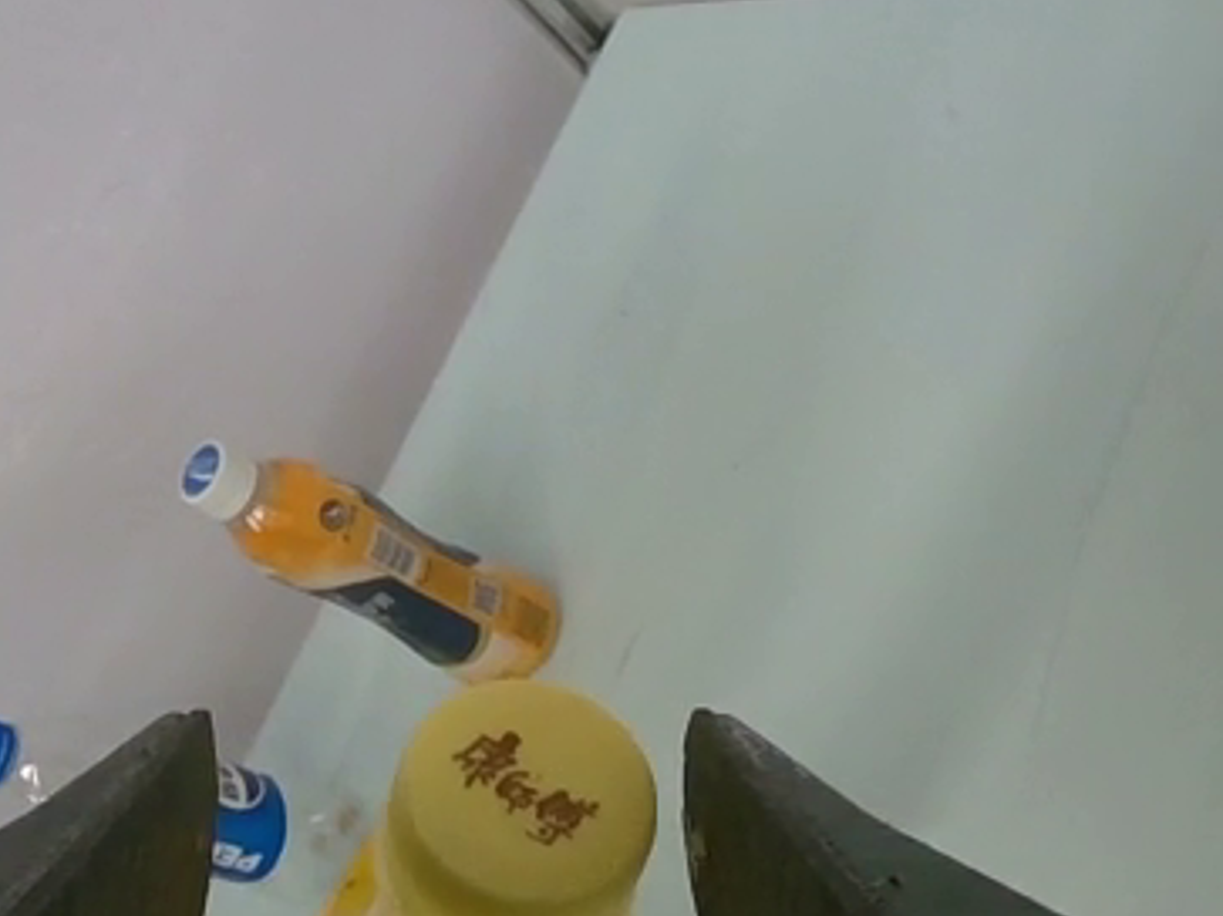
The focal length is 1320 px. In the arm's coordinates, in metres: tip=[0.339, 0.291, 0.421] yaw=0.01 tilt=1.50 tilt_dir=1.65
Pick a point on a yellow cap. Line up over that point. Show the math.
Yellow cap: at (520, 803)
Spot straight below the gripper: (496, 769)
Offset right in the picture ≈ 0.002 m
Offset up in the picture ≈ -0.004 m
Picture right, in the arm's axes = (cos(yaw), sin(yaw)) = (cos(0.01), sin(0.01)) = (1.000, 0.010)
Picture up, in the arm's axes = (-sin(yaw), cos(yaw)) = (-0.010, 1.000)
Move = offset right · picture right + offset up · picture up = 0.002 · (1.000, 0.010) + (-0.004) · (-0.010, 1.000) = (0.002, -0.004) m
Goal = tip + move = (0.339, 0.291) + (0.002, -0.004) = (0.341, 0.287) m
Distance to move = √(0.002² + (-0.004)²) = 0.004 m
Lined up before moving (within 0.02 m)? 0.004 < 0.02, so yes
